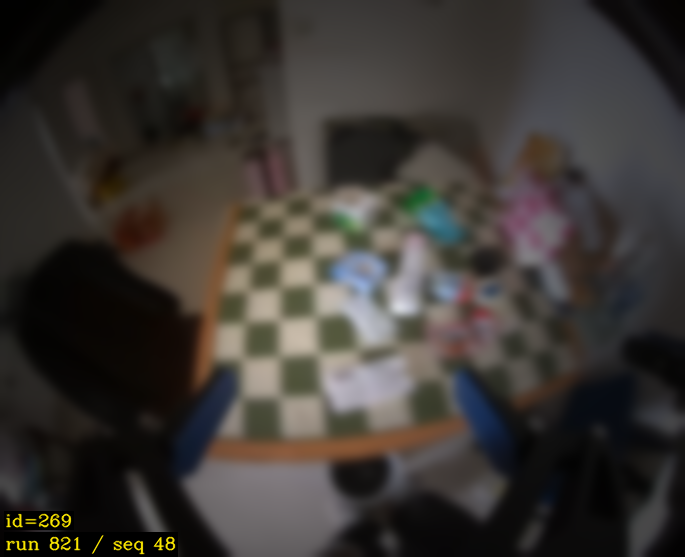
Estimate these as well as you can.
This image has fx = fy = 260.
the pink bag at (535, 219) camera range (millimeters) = 517
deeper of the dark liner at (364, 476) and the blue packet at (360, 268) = dark liner
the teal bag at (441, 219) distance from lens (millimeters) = 642
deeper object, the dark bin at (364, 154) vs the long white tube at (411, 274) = dark bin
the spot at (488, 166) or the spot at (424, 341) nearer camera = spot at (424, 341)
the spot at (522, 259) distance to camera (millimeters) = 599
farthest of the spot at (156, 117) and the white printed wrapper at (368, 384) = spot at (156, 117)
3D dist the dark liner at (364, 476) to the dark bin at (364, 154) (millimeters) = 1505
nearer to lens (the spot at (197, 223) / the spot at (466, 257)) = spot at (466, 257)
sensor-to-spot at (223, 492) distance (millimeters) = 858
